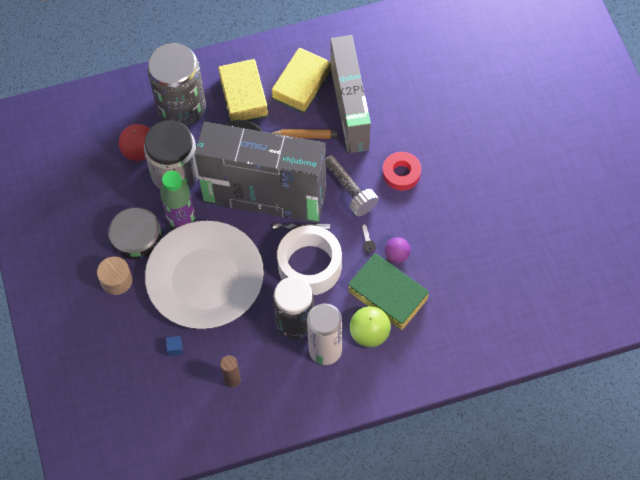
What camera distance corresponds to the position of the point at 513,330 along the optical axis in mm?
2069

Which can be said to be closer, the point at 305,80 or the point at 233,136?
the point at 233,136

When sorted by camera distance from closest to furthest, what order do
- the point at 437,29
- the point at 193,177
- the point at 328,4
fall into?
1. the point at 193,177
2. the point at 437,29
3. the point at 328,4

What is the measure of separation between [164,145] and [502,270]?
59.4 centimetres

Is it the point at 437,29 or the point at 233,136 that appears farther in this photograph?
the point at 437,29

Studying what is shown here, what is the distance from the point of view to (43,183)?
2.200 m

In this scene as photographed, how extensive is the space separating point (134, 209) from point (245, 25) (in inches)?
54.68

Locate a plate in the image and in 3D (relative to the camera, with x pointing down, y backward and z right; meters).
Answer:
[204, 274], at (0.057, -2.116, -0.191)

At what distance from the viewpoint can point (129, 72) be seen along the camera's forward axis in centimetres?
229.7

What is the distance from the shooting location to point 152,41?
133.87 inches

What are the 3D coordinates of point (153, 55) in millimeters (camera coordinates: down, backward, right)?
(-309, -2140, -279)

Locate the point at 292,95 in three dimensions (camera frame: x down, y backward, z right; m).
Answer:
(-0.252, -2.233, -0.048)

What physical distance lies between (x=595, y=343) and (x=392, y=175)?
43.9 centimetres

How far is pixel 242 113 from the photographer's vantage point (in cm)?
222.0

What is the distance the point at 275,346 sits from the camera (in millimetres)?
2063

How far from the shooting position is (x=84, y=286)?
2.114m

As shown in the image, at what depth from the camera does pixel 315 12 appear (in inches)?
135.18

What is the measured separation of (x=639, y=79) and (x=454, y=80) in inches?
12.94
